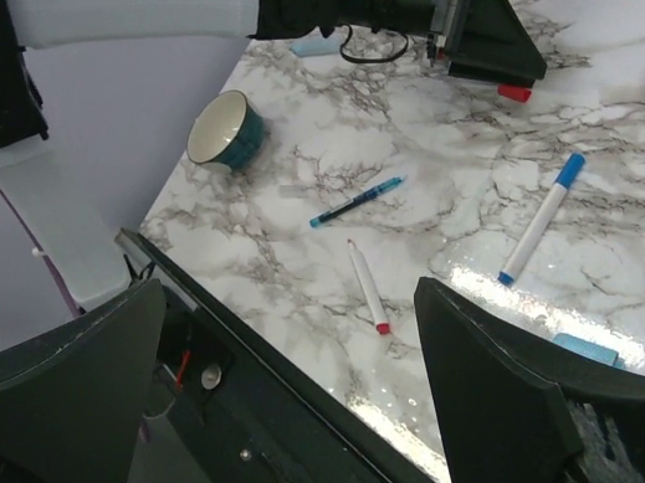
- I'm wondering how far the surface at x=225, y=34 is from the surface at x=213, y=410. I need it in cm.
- 39.1 cm
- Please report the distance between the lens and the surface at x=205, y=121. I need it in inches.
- 27.0 in
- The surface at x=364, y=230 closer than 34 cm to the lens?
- no
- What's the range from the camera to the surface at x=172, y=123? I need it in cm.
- 80.9 cm
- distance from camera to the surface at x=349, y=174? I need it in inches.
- 22.0 in
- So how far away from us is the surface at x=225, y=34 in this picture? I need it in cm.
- 38.9 cm
